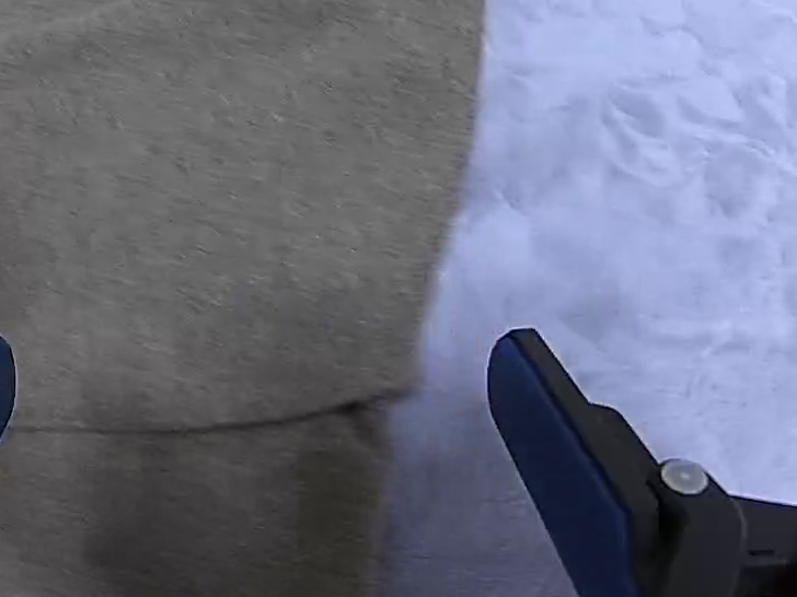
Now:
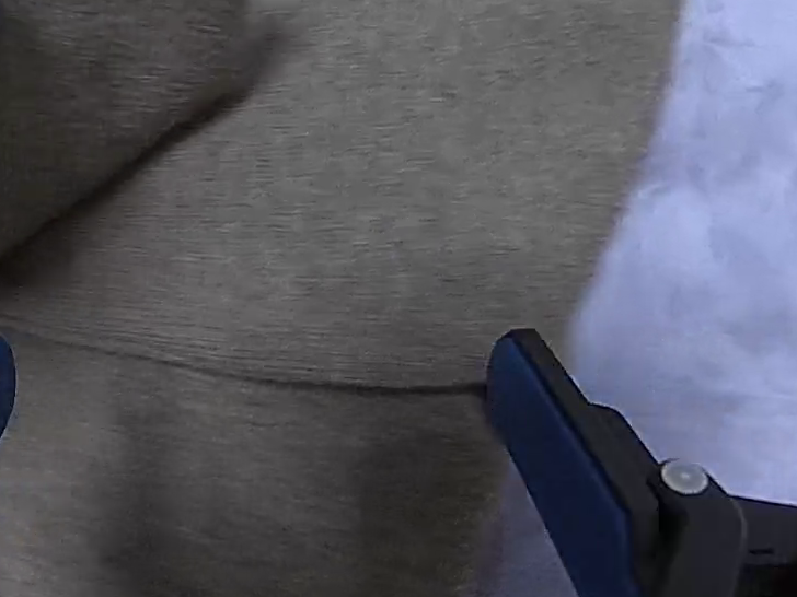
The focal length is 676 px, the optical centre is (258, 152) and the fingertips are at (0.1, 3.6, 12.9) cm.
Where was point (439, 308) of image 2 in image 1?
[297, 348]
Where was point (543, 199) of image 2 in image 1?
[374, 241]
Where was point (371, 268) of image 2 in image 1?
[234, 322]
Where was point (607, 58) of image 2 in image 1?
[417, 108]
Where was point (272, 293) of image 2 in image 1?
[153, 356]
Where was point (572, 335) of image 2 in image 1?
[421, 349]
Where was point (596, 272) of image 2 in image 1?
[430, 294]
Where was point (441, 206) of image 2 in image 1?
[287, 259]
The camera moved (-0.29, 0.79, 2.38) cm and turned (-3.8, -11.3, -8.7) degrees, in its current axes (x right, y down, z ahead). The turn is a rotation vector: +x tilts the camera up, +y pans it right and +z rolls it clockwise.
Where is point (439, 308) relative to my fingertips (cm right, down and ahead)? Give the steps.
In image 1: (297, 348)
Lens distortion: too large to triangulate
Depth: about 14.6 cm
Right of the camera: about 4.1 cm
Down from the camera: about 3.5 cm
Offset = (right, down, depth) - fingertips = (4.1, 3.5, 14.6) - (0.1, 3.6, 12.9) = (4.0, -0.1, 1.7) cm
Between the fingers? no
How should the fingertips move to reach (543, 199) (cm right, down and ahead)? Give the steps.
In image 1: (374, 241)
Lens distortion: too large to triangulate
Depth: about 14.6 cm
Right of the camera: about 6.6 cm
Down from the camera: about 1.1 cm
Offset = (right, down, depth) - fingertips = (6.6, 1.1, 14.6) - (0.1, 3.6, 12.9) = (6.5, -2.5, 1.7) cm
Between the fingers? no
